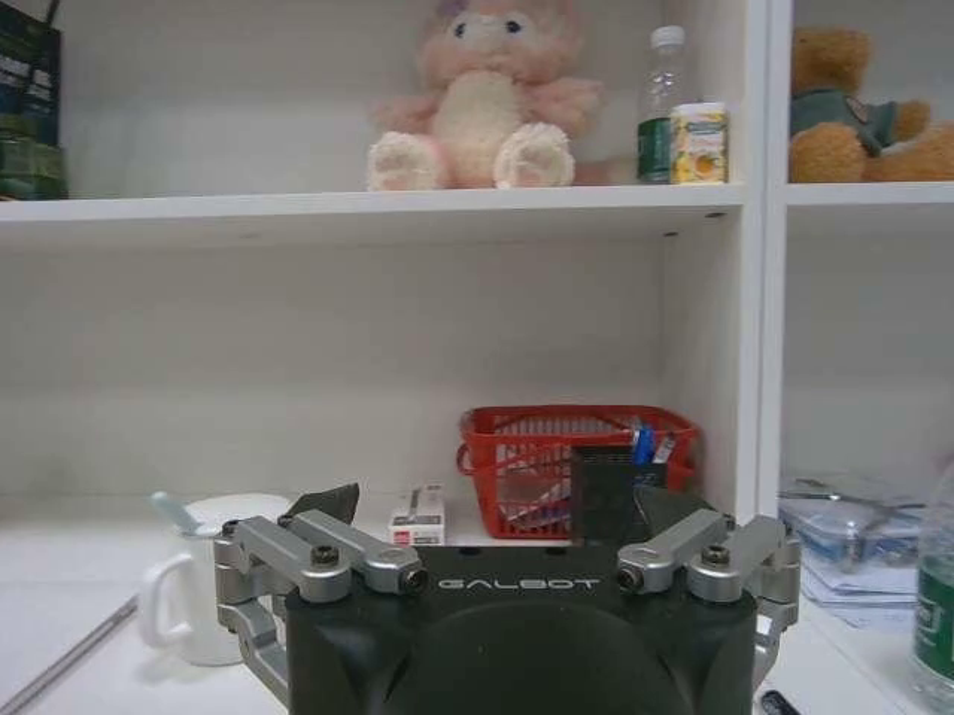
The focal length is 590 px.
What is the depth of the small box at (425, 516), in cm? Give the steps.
Physical span ≈ 5.6 cm
Edge pixels: (392, 516), (444, 516)
Span in the image = 444 - 392 = 52 px
Distance from the camera = focal length * physical span / span in the image = 590 * 5.6 / 52 = 63.5 cm
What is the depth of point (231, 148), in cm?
74.3
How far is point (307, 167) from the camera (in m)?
0.743
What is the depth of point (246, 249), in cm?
74.8
